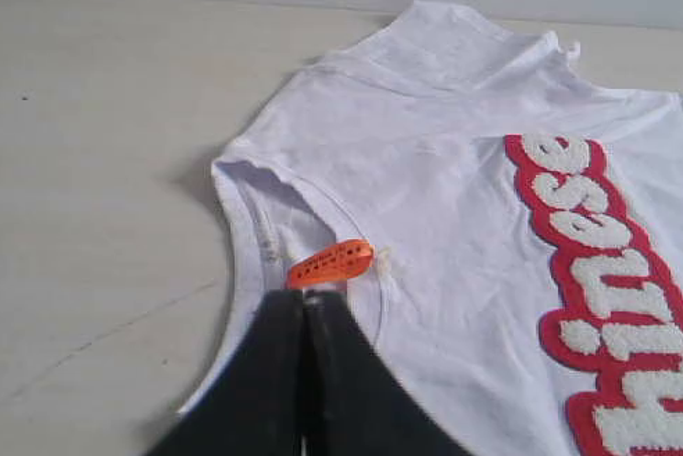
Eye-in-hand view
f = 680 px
Q1. In this picture, how far from the camera is the orange tag, in centimeters?
A1. 35cm

Q2. gripper has to go left to reach the orange tag? Yes or no?
A2. no

